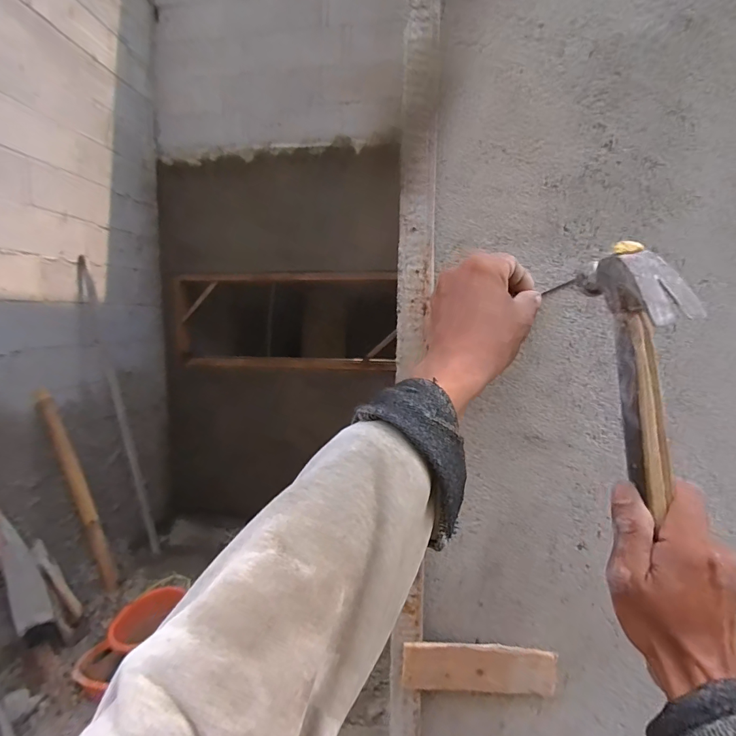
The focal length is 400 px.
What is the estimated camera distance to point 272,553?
0.656ft

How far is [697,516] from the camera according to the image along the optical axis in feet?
0.838

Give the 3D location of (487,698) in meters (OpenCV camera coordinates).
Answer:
(0.124, 0.341, 0.416)

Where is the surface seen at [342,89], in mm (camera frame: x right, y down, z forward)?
(-135, -1487, 2158)

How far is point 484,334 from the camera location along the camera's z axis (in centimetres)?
27.6

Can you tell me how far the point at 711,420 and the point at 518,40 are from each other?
35.9cm

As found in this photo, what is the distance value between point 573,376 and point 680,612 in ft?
0.602

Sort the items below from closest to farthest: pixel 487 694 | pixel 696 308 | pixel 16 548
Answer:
1. pixel 696 308
2. pixel 487 694
3. pixel 16 548

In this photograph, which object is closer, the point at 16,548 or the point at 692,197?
the point at 692,197

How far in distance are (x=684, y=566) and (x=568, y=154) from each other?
0.315 metres

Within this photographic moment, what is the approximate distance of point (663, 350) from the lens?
34.6cm

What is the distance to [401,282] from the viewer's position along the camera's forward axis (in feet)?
1.186

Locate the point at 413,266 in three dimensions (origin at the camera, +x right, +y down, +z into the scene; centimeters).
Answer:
(4.0, -9.0, 35.8)

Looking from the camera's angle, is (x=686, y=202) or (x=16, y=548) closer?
(x=686, y=202)

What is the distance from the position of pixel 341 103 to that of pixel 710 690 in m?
2.558

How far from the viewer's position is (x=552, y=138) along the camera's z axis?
0.340 metres

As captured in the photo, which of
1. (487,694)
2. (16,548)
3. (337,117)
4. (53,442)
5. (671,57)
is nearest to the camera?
(671,57)

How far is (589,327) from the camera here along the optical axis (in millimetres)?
354

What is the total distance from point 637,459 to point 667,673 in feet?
0.416

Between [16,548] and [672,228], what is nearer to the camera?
[672,228]

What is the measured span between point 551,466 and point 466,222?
0.237 metres

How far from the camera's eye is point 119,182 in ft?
6.719

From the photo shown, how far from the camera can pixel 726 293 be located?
33.1 centimetres
